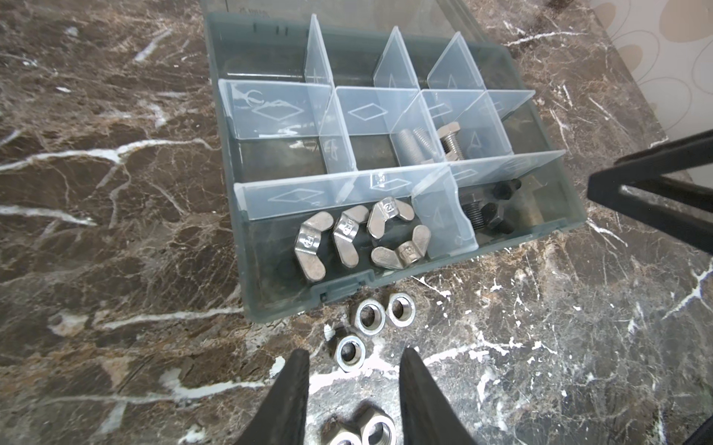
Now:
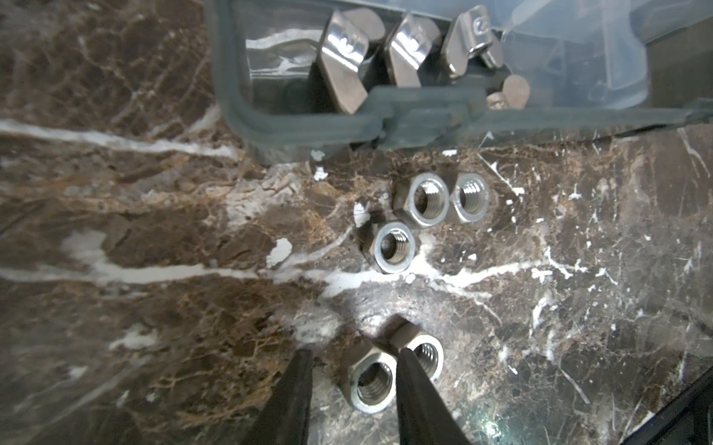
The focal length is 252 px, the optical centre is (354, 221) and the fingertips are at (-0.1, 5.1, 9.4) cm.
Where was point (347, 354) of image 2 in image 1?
[326, 436]
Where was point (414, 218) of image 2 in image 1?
[362, 331]
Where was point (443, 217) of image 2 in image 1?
[382, 327]
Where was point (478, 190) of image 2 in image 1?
[406, 303]
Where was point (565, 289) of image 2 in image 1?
[505, 364]
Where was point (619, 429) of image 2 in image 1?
out of view
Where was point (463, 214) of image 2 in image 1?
[397, 322]
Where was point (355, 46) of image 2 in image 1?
[313, 240]
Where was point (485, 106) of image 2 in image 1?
[376, 276]
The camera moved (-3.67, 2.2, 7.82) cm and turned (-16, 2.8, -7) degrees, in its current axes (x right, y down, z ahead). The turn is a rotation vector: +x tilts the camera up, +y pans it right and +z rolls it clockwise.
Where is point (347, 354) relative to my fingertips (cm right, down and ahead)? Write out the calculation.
Same point in image 1: (326, 436)
Lens distortion: small
Without the rotation = (326, 436) rotated by (16, -2.8, 7) degrees = (301, 332)
Shift in x = 301 − 347 = -46 px
Pixels from centre = 301 − 354 = -53 px
Depth = (focal length × move right − pixels from centre × move ahead) ÷ shift = (252 × (-3.67) − (-53) × 7.82) ÷ (-46) = (-924.84 − (-414.46)) ÷ (-46) = -510.38 ÷ (-46) = 11.1 cm
Right of the camera ≈ -0.3 cm
Down from the camera ≈ 5.5 cm
From the fingertips = (right, down, depth) − fingertips = (-0.3, 5.5, 11.1) − (-0.1, 5.1, 9.4) = (-0.2, 0.4, 1.7) cm
Is that point where the fingertips would close? maybe
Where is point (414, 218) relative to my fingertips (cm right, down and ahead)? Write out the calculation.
Same point in image 1: (362, 331)
Lens distortion: small
Without the rotation = (362, 331) rotated by (16, -2.8, 7) degrees = (341, 254)
Shift in x = 341 − 414 = -73 px
Pixels from centre = 341 − 354 = -13 px
Depth = (focal length × move right − pixels from centre × move ahead) ÷ shift = (252 × (-3.67) − (-13) × 7.82) ÷ (-73) = (-924.84 − (-101.66)) ÷ (-73) = -823.18 ÷ (-73) = 11.3 cm
Right of the camera = (x − centre x) × depth ÷ focal length = (414 − 354) × 11.3 ÷ 252 = 2.7 cm
Down from the camera = (y − centre y) × depth ÷ focal length = (218 − 221) × 11.3 ÷ 252 = -0.1 cm
From the fingertips = (right, down, depth) − fingertips = (2.7, -0.1, 11.3) − (-0.1, 5.1, 9.4) = (2.8, -5.2, 1.9) cm
Is that point where the fingertips would close? no
